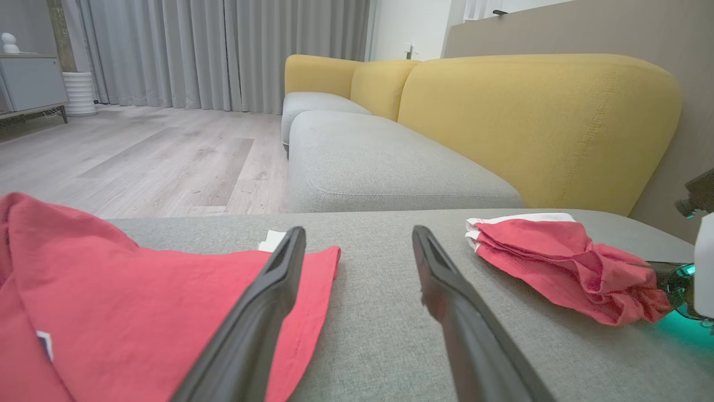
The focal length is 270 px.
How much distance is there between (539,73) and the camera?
715 millimetres

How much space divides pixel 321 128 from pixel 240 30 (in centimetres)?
277.9

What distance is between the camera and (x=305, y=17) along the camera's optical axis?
2979mm

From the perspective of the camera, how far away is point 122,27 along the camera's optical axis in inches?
102.52

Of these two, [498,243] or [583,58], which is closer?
[498,243]

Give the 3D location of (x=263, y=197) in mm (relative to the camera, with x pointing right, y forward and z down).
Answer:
(-431, 1238, -70)

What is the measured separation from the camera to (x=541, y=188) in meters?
0.688

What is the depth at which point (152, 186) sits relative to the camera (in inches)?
47.99

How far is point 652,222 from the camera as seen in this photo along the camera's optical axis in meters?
0.700

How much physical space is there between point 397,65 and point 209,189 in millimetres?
1274

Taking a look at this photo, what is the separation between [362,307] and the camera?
0.217 m

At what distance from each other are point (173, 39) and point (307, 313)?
3.733 meters

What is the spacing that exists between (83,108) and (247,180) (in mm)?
2132

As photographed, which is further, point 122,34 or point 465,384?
point 122,34

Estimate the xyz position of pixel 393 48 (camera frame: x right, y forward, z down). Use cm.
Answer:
(31.8, 241.0, -146.8)

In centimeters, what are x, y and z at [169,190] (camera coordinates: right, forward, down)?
(-84.8, 121.0, -10.4)

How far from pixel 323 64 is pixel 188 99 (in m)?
1.698

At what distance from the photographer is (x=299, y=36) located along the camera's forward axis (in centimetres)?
304.3

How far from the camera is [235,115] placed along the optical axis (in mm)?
2979

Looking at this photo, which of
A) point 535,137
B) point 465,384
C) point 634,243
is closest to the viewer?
point 465,384

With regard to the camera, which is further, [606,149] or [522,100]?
[522,100]

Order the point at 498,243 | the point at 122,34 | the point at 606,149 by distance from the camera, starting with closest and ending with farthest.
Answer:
the point at 498,243
the point at 606,149
the point at 122,34

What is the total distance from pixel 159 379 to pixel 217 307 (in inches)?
1.88
